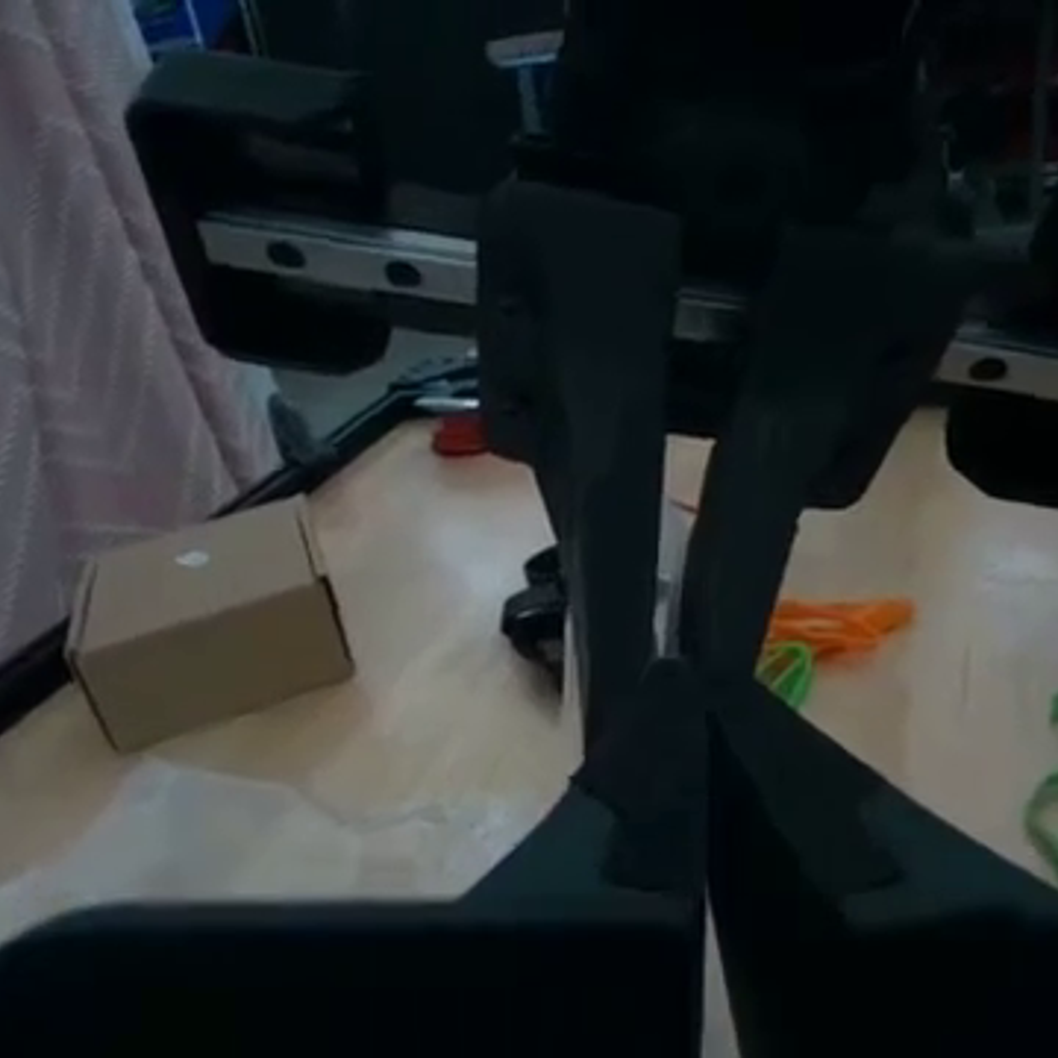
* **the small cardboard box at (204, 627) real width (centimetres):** 10.3
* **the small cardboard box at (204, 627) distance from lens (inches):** 15.4
